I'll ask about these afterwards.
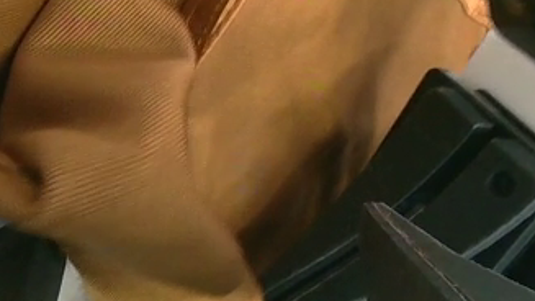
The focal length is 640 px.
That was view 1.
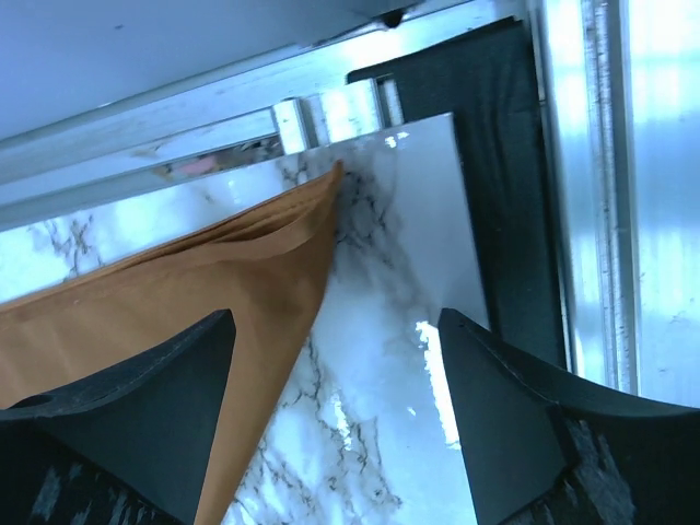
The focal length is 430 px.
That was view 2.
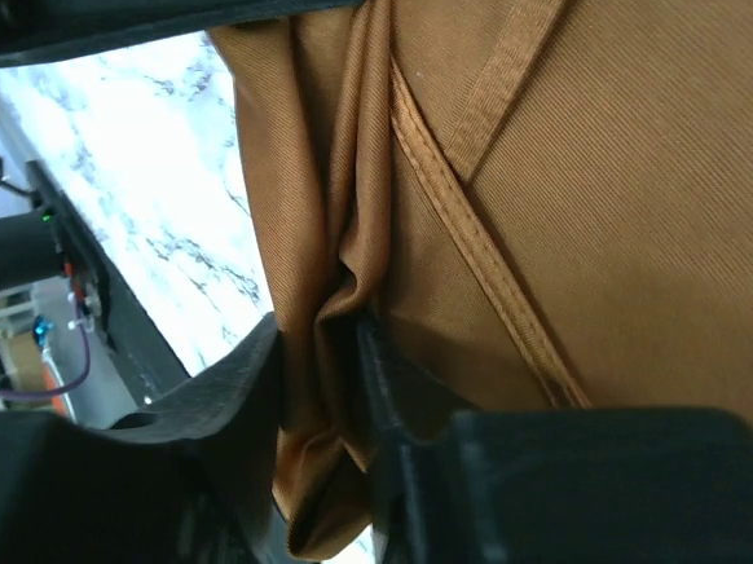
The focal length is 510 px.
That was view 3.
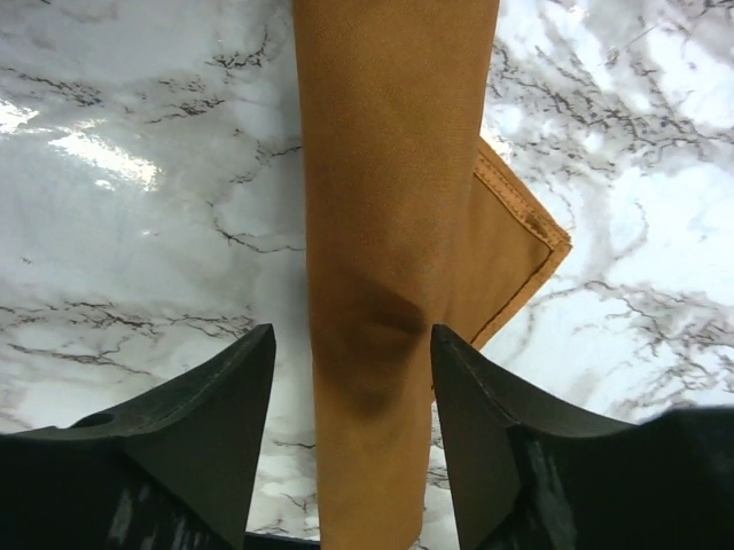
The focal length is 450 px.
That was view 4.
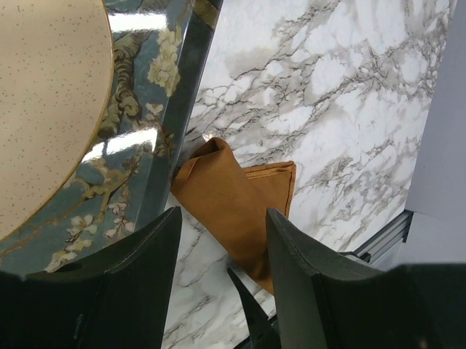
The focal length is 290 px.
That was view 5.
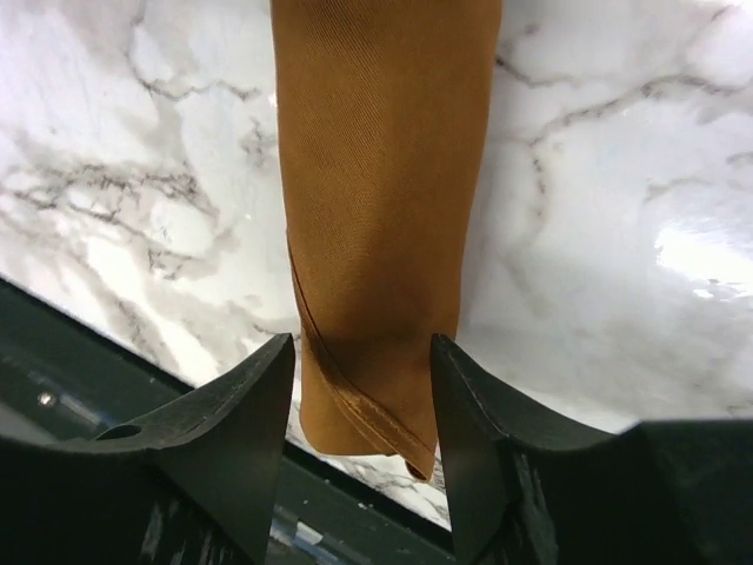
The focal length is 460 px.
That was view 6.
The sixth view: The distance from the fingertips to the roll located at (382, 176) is 5.8 cm.
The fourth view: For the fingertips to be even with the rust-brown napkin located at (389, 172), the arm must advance 2.7 cm.
